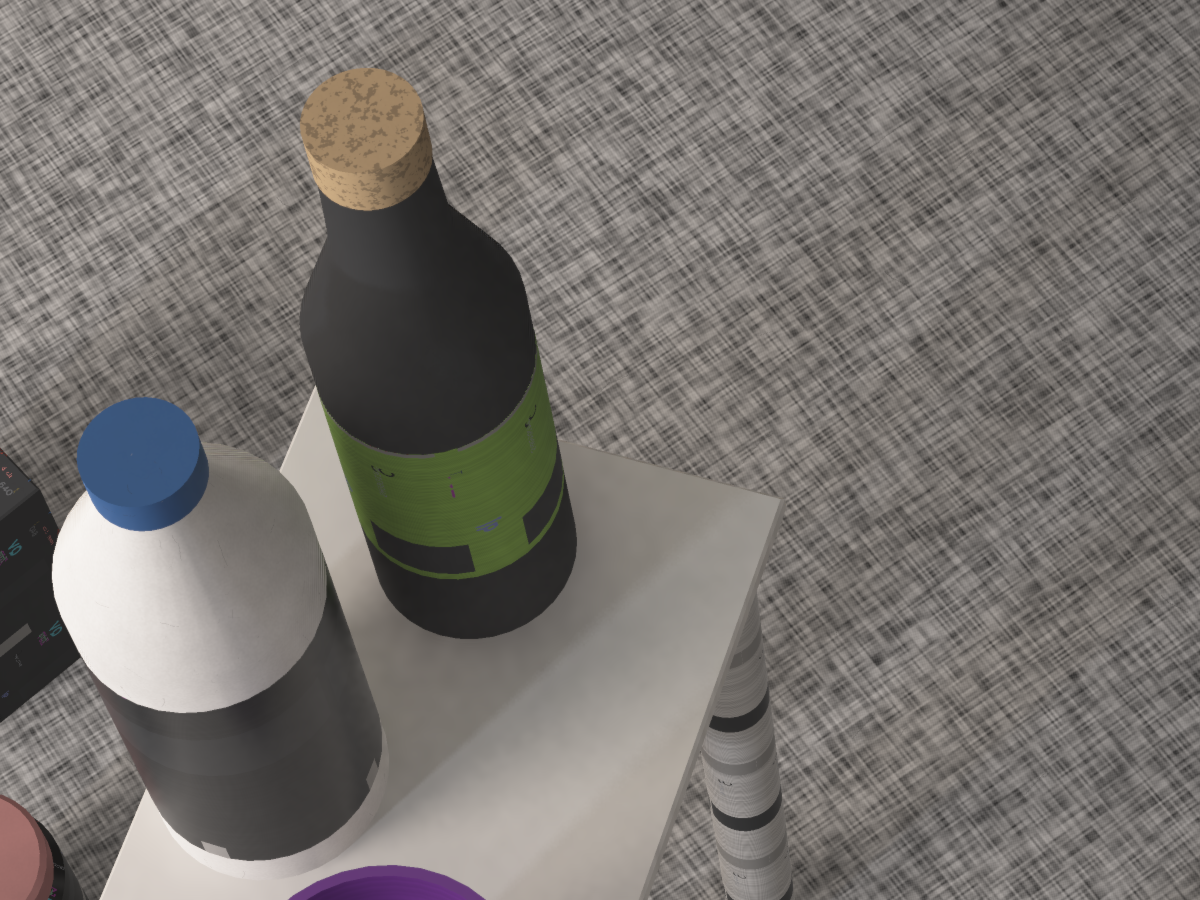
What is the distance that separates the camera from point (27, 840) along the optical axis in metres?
1.310

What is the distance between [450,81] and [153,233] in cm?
13.5

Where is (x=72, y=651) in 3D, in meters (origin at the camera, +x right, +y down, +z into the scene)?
(-0.198, 0.075, 1.439)

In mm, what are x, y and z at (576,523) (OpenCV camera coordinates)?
(-7, 22, 1126)

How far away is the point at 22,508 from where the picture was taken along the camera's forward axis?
1.345m

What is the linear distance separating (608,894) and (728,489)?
0.130 m

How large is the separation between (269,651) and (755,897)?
0.395m

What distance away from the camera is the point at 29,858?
1307 millimetres

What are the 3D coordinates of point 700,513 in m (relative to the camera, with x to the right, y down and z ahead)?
(0.029, 0.019, 1.124)

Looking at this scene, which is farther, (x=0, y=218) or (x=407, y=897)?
(x=0, y=218)

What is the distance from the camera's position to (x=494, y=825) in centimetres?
108.4

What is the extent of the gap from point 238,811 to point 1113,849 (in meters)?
0.441

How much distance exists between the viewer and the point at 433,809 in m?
1.088

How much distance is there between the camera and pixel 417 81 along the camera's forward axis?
61.23 inches

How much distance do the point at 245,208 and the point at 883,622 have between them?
1.031 ft

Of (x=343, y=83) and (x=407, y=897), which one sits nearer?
(x=343, y=83)

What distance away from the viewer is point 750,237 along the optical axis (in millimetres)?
1507

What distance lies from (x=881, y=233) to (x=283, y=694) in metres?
0.567

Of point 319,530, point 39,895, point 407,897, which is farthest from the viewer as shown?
point 39,895

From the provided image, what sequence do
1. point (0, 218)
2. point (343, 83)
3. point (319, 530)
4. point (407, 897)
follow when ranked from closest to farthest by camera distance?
point (343, 83) < point (407, 897) < point (319, 530) < point (0, 218)

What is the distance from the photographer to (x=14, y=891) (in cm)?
130.2

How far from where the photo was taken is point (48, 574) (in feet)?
4.555

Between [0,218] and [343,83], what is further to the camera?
[0,218]
